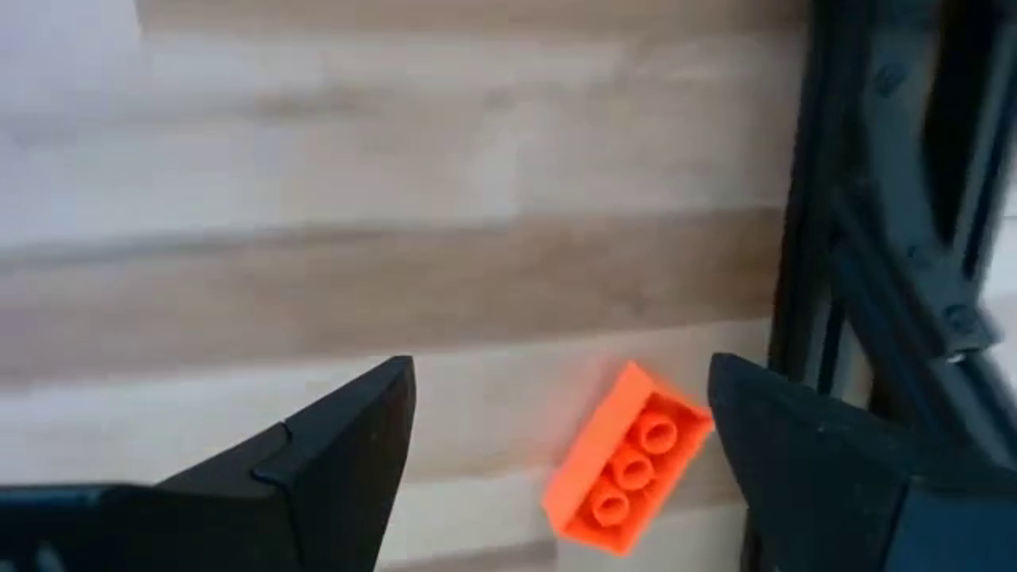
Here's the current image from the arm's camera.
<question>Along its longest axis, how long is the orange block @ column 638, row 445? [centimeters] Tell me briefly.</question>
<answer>Looks like 6.7cm.</answer>
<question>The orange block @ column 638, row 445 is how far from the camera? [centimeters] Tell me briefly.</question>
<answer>Depth: 18.8cm.</answer>
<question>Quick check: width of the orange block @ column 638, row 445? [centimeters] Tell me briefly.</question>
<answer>Something like 3.9cm.</answer>
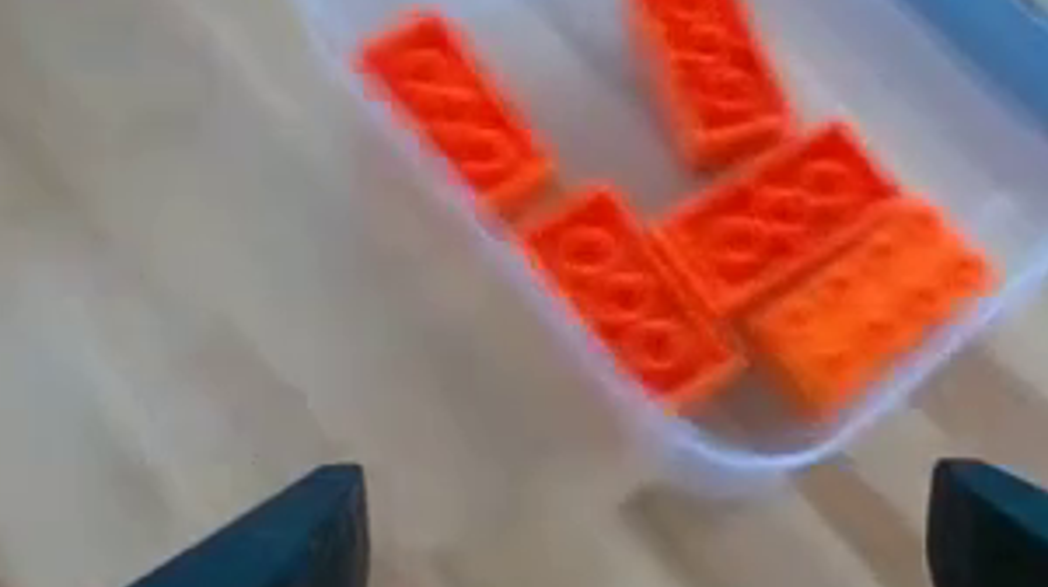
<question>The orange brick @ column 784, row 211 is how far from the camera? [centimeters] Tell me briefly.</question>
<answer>Depth: 32.4cm.</answer>
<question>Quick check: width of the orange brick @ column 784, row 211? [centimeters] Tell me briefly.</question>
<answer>Something like 3.5cm.</answer>
